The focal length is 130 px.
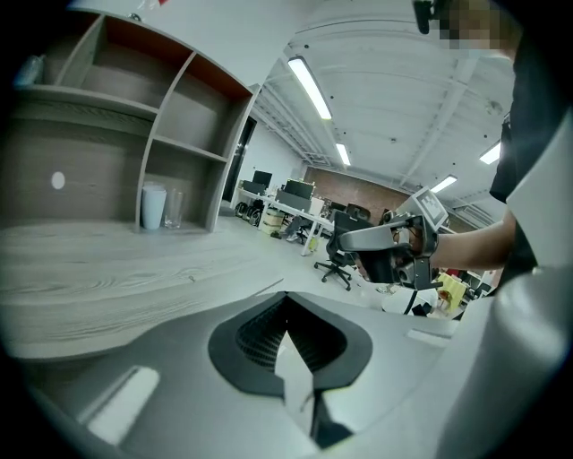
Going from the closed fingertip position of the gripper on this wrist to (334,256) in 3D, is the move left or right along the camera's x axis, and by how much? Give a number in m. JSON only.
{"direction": "right", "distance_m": 0.661}

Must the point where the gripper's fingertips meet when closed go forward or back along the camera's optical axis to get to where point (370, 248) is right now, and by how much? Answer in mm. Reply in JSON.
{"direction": "forward", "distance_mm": 55}

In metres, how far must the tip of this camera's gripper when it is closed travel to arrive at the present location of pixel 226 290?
0.211

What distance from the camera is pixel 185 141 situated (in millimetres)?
369

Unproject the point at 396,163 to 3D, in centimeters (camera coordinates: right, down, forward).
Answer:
(299.6, -168.7, 286.8)

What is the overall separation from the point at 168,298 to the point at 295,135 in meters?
4.545

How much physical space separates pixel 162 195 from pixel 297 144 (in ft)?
15.080

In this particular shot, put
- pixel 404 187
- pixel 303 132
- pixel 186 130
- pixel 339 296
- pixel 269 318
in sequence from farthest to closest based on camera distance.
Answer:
pixel 404 187, pixel 303 132, pixel 339 296, pixel 186 130, pixel 269 318

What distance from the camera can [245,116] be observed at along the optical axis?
16.09 inches

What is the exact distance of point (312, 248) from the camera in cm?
294.2

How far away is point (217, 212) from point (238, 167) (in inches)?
137.09

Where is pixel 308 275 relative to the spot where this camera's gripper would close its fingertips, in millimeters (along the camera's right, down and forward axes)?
(321, 671, 1761)

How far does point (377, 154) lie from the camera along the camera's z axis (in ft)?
9.675

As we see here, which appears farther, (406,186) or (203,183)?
(406,186)

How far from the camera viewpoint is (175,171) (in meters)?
0.392

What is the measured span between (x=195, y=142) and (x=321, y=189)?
16.086 feet

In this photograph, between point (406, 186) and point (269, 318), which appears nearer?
point (269, 318)

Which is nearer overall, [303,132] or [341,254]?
[341,254]

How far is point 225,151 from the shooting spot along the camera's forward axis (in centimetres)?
44.1

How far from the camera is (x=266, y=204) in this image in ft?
10.057

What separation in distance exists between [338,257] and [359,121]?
8.730ft

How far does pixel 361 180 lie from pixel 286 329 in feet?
16.888

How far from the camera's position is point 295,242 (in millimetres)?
3150

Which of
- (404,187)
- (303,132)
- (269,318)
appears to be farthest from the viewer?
(404,187)

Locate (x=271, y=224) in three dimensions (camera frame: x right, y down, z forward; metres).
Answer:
(-0.317, -0.027, 3.038)

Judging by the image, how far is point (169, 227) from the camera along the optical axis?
1.269 ft

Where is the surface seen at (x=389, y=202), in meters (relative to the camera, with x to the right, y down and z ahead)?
(3.395, -0.775, 3.775)
